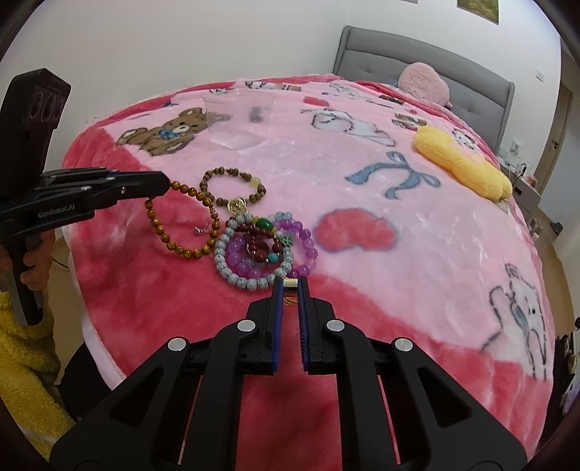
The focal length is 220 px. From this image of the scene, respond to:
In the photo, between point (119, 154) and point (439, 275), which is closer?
point (439, 275)

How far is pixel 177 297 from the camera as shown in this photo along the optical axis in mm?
140

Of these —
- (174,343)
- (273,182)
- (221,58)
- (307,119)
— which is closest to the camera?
(174,343)

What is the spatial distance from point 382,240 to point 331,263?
61 millimetres

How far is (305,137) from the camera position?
377 mm

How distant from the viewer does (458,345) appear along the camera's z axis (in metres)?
0.120

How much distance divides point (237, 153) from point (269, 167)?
0.059m

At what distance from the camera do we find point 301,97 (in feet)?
2.116

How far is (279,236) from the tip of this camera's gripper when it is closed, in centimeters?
6.1

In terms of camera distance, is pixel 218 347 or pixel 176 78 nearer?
pixel 218 347

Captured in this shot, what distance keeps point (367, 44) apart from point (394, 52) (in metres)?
0.271

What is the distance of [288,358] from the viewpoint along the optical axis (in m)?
0.114

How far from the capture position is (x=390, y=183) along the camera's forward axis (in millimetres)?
294

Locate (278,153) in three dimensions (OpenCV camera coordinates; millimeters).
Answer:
(-15, -112, 318)

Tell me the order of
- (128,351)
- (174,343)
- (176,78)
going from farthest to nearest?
(176,78), (128,351), (174,343)

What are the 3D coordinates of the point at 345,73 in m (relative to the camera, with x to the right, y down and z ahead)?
(0.504, -1.378, 1.572)

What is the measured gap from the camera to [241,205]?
0.721 ft

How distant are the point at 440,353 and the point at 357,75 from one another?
2.030 metres

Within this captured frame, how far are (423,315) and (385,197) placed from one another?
16.3cm

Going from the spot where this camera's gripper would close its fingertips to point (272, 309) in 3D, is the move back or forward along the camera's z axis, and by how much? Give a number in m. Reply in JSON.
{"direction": "back", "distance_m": 0.039}

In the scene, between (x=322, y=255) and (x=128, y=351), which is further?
(x=322, y=255)

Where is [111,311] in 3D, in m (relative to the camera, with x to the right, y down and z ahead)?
(-0.138, 0.064, 0.123)

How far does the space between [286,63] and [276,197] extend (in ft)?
4.890

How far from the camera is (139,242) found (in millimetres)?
173

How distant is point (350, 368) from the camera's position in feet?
0.185

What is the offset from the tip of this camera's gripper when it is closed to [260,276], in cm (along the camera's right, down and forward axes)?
(-2.1, -0.3, 2.7)

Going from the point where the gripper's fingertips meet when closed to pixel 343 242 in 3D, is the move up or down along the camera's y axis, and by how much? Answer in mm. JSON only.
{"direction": "up", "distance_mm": 24}
